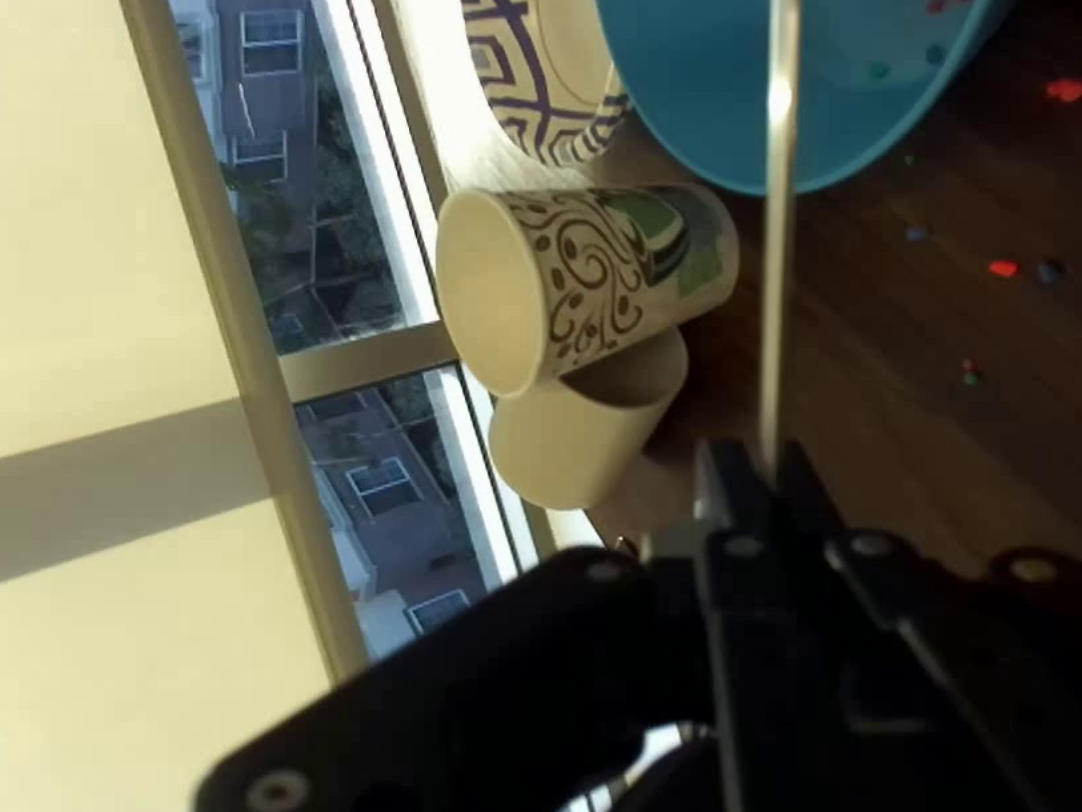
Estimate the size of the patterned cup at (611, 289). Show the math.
True span ≈ 12.7 cm
Opposite edges: (440, 294), (732, 287)
Span in pixels = √((732 − 440)² + (294 − 287)²) = 292 px
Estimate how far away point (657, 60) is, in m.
0.36
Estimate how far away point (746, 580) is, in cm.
12.0
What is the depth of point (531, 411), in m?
0.45
